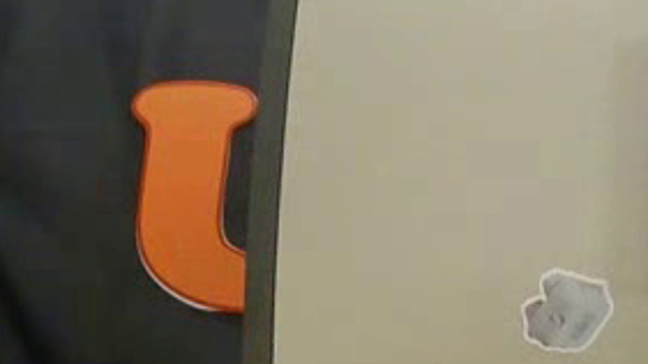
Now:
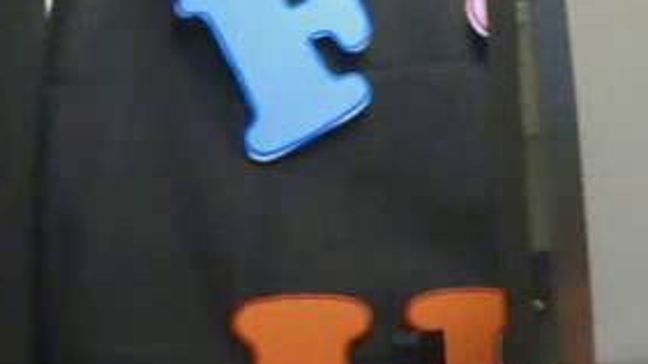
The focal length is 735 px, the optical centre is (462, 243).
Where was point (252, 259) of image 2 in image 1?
[159, 50]
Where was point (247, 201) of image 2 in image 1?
[164, 1]
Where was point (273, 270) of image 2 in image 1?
[176, 61]
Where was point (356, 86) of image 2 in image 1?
out of view
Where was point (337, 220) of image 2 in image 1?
[242, 20]
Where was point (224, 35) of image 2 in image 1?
out of view
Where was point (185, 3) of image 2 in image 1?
out of view
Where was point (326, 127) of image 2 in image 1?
out of view
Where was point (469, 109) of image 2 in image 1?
out of view
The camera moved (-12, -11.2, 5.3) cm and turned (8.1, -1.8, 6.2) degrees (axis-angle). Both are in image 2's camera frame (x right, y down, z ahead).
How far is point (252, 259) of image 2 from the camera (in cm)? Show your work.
Same point in image 1: (159, 50)
Lens distortion: too large to triangulate
Depth by eye ~ 72.7 cm
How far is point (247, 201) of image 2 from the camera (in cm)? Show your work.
Same point in image 1: (164, 1)
Lens distortion: too large to triangulate
Depth by eye ~ 73.9 cm
